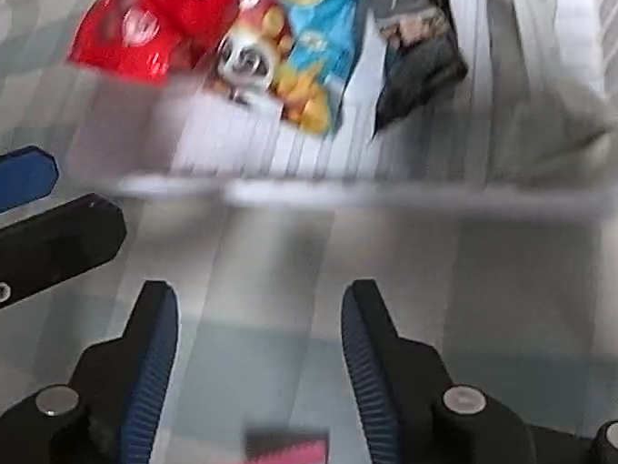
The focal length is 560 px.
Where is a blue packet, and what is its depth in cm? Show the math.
Location: (287, 55)
Edge pixels: (234, 20), (358, 36)
Size in pixels = sqrt((358 - 234)^2 + (36 - 20)^2) = 125 px
Real size ≈ 5.2 cm
Depth = focal length * real size / size in pixels = 560 * 5.2 / 125 = 23.3 cm
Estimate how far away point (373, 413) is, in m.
0.089
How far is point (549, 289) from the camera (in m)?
0.157
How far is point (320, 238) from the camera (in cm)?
21.0
